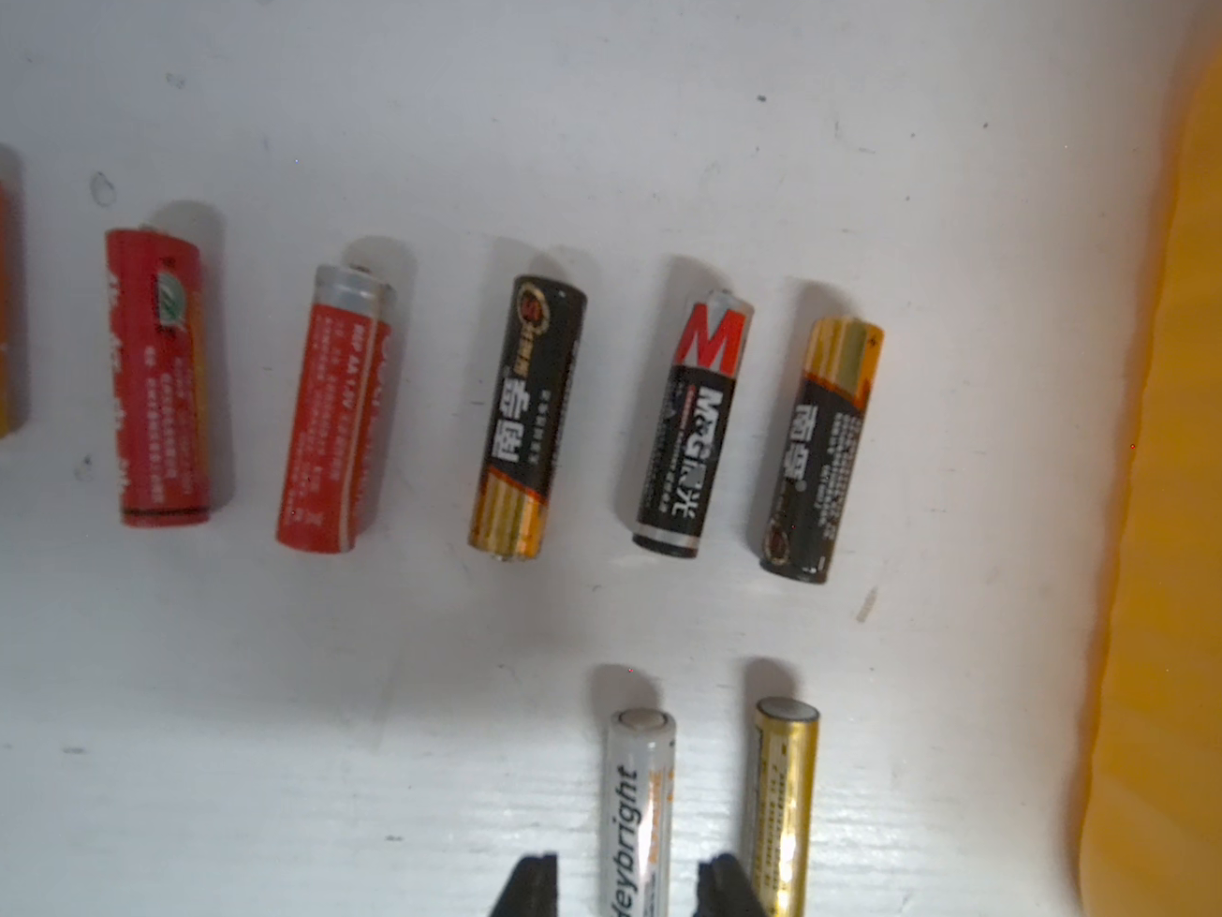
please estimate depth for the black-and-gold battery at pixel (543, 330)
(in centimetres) 11.3 centimetres.
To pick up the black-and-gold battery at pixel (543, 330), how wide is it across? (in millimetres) 13 millimetres.
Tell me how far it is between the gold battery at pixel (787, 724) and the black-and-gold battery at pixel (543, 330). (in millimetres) 86 millimetres.
